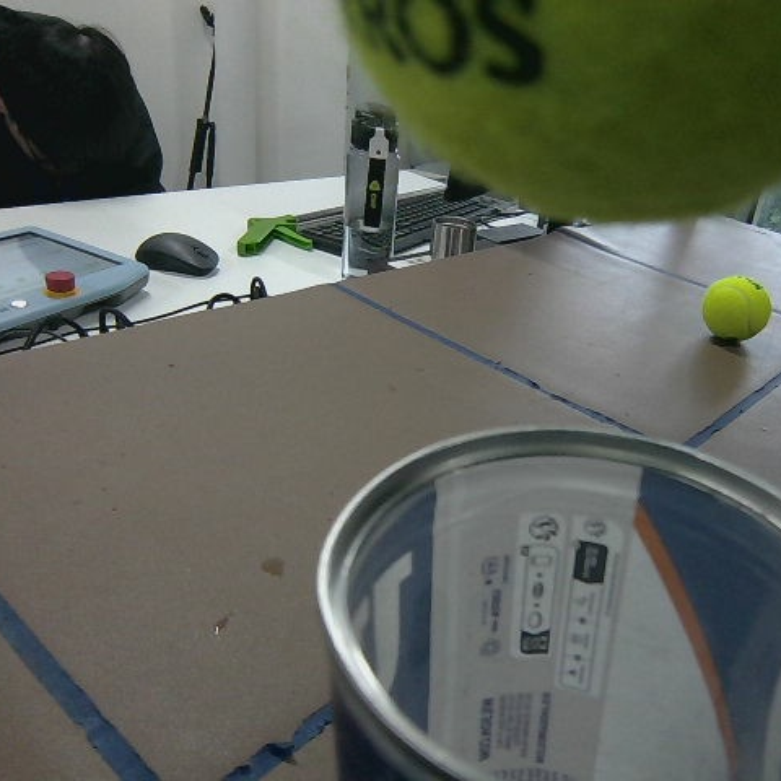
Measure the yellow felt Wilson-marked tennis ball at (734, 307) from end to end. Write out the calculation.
Physical size ~ 6.4 cm
Edge pixels: (703, 307), (770, 307)
Apparent size = 770 - 703 = 67 px
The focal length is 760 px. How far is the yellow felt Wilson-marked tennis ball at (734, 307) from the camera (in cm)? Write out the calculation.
Depth = focal length * physical size / apparent size = 760 * 6.4 / 67 = 72.6 cm
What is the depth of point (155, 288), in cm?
93.9
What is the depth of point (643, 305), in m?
0.846
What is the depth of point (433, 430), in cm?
54.2
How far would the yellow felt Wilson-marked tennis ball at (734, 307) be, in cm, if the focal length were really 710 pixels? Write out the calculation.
Depth = focal length * physical size / apparent size = 710 * 6.4 / 67 = 67.8 cm
